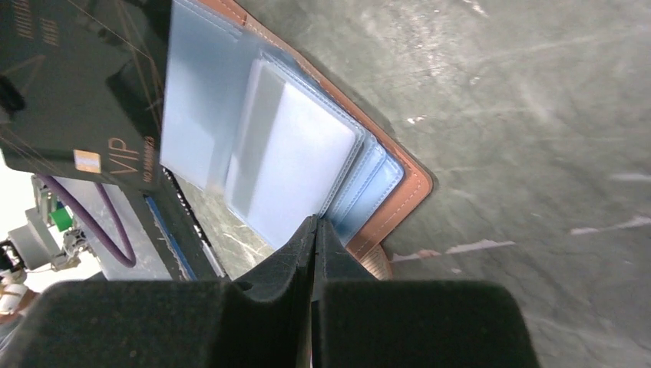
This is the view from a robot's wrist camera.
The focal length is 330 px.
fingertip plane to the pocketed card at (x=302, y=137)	2 cm
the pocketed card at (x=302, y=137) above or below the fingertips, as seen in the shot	above
